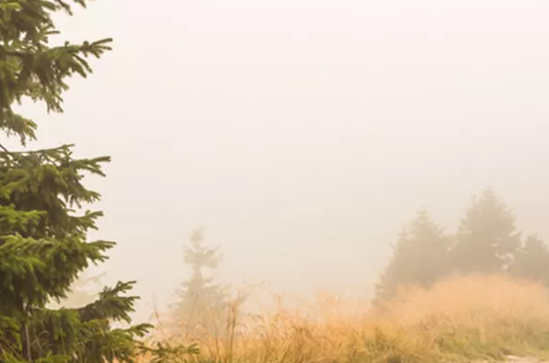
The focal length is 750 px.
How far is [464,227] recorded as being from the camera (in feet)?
140

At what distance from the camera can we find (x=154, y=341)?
705 cm

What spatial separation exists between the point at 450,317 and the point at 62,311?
14803 millimetres

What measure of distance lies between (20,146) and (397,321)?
1142 cm

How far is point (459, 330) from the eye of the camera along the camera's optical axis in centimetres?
1667

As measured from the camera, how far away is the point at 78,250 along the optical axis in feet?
15.7

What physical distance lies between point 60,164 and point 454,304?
63.9 feet

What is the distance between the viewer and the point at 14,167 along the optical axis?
587cm

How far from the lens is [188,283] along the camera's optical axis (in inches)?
1783

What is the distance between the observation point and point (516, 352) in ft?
55.5

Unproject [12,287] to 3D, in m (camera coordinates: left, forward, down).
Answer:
(1.51, 4.57, 0.63)

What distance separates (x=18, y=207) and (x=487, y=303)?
65.9 ft

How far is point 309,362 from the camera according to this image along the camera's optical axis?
353 inches

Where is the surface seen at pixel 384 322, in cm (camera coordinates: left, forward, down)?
(-207, 1369, 266)

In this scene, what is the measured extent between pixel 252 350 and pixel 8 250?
14.6ft

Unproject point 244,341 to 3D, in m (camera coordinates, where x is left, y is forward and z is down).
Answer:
(0.34, 8.89, 1.92)

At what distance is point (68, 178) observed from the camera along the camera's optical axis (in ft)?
19.1
